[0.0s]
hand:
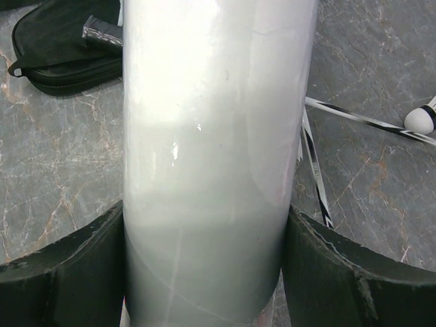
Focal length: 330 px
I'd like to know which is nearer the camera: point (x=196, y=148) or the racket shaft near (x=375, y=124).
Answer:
point (x=196, y=148)
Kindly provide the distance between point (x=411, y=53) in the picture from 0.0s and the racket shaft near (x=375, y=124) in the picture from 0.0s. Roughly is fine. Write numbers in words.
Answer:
eleven centimetres
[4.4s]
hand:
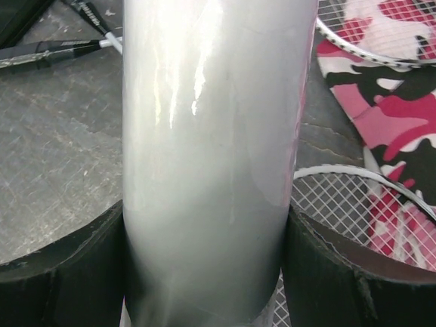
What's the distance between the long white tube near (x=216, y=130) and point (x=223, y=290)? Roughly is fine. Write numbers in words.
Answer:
five centimetres
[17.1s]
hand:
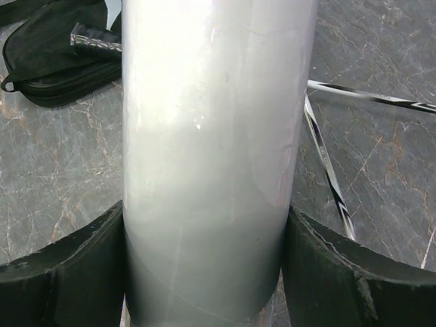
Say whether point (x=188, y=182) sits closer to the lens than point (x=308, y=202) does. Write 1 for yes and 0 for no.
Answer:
1
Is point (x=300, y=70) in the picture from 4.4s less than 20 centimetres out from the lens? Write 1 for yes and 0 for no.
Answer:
1
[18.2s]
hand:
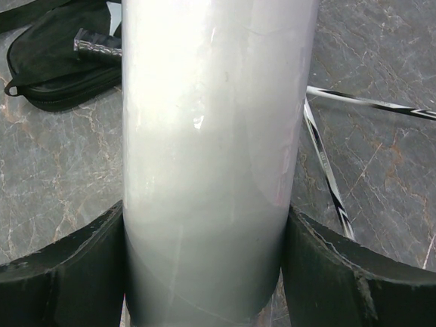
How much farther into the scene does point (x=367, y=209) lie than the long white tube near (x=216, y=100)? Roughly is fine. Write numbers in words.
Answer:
twenty centimetres
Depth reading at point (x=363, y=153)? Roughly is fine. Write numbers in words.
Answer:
thirty centimetres
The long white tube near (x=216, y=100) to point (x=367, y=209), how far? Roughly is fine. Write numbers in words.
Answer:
twenty-five centimetres
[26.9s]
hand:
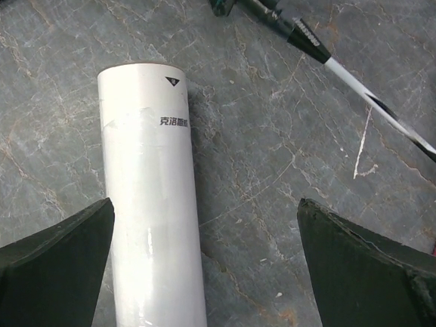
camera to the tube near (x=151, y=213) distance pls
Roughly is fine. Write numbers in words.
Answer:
twenty-two centimetres
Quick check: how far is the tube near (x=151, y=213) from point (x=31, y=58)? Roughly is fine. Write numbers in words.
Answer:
eighteen centimetres
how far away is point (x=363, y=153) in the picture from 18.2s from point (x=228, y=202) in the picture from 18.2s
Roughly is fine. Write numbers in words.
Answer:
twenty-five centimetres
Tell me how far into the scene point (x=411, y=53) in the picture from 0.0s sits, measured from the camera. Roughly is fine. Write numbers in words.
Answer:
thirty-five centimetres
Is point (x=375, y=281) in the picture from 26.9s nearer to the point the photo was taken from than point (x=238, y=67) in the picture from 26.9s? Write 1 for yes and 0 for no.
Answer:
1
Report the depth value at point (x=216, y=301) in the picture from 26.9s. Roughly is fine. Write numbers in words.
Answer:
twenty-eight centimetres
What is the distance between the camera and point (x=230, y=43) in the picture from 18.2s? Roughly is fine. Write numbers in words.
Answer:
eight centimetres
